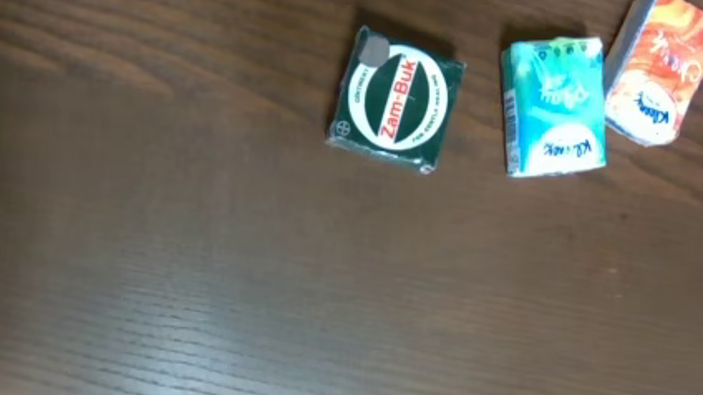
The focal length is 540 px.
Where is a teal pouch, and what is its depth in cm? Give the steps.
Pixel: (552, 68)
Opposite edges: (551, 40), (558, 173)
Span in pixels = √((558 − 551)² + (173 − 40)²) = 133 px
True span ≈ 7.3 cm
Distance = focal length × true span ÷ span in pixels = 540 × 7.3 ÷ 133 = 29.6 cm
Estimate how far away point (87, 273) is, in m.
0.311
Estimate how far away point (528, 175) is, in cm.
31.2
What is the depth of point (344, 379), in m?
0.338
